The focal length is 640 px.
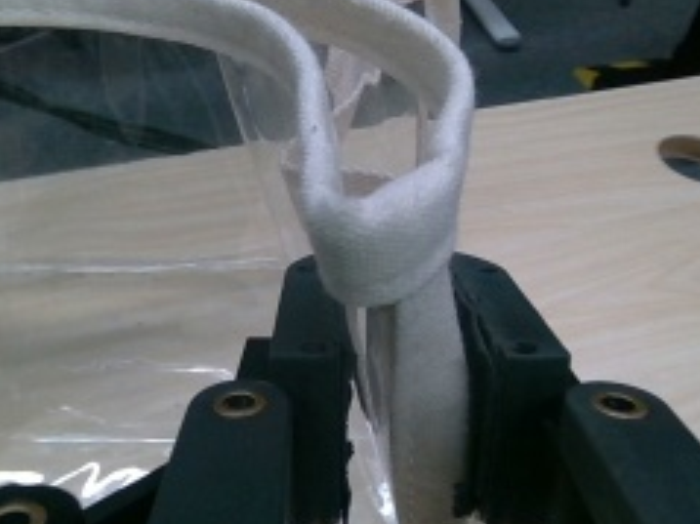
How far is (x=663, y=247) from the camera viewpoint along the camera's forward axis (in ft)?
1.137

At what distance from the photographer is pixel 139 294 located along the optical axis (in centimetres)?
30.9

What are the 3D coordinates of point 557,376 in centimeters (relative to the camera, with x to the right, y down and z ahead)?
(2.6, 1.4, 7.8)

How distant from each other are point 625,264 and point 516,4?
72.81 inches

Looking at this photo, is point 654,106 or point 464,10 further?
point 464,10

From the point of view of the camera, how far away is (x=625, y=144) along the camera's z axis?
0.412 metres

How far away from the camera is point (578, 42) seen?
181.2 cm

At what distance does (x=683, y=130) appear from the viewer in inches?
16.72

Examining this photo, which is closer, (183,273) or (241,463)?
(241,463)

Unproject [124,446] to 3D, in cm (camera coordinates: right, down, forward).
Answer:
(-9.1, 7.5, 25.3)

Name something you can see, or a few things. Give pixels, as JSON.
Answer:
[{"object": "folded white strap", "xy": [382, 238]}]

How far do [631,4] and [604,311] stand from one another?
2007 millimetres

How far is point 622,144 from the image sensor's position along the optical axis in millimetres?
412

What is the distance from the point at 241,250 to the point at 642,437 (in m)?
0.286

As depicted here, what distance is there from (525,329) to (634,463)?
0.079 ft

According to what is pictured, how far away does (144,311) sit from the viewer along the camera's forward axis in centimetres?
30.1

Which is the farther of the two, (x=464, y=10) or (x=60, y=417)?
(x=464, y=10)

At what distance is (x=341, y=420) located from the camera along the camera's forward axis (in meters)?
0.079
